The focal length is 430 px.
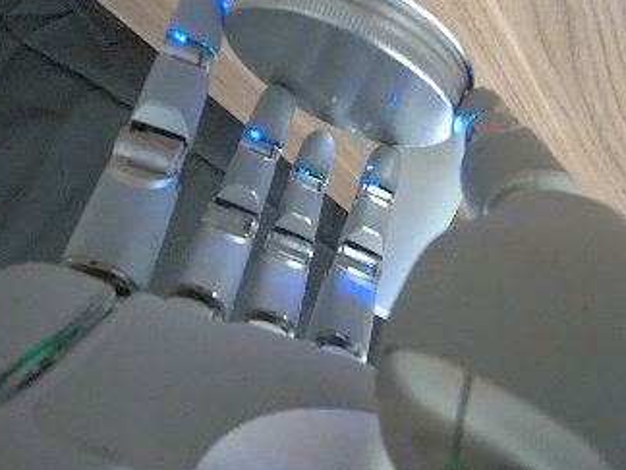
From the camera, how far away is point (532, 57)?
290 mm

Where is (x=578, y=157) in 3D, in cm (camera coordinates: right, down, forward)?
(23.9, -6.4, 36.5)

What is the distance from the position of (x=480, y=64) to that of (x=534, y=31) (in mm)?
58

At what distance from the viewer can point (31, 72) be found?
2.158 feet

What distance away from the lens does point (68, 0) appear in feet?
2.159

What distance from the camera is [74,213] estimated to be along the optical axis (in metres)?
0.723

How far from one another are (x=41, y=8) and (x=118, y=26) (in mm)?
101

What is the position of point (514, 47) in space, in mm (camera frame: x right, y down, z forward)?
(145, -124, 292)

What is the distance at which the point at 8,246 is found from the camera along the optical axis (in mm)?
690

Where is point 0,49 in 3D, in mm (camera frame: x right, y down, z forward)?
(-439, -245, 632)

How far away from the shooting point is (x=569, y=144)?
1.162ft

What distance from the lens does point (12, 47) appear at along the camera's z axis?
640 millimetres

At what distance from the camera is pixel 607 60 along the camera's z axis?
25.8cm

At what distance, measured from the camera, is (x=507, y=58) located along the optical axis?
30.4cm
